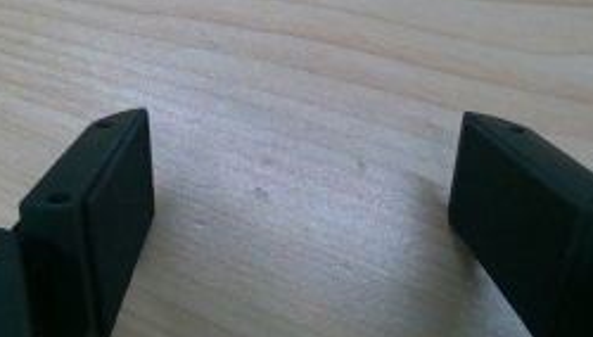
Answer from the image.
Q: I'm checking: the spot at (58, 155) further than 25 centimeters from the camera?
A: nope
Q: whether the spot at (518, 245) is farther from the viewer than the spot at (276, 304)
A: nope
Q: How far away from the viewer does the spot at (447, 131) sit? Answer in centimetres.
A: 11.9
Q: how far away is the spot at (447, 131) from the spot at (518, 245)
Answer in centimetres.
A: 4.4
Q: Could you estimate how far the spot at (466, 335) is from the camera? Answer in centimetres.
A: 10.1
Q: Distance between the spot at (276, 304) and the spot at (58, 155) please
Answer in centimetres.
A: 5.7
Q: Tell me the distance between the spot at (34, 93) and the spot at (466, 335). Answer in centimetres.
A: 10.6
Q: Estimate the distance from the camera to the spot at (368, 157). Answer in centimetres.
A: 11.4
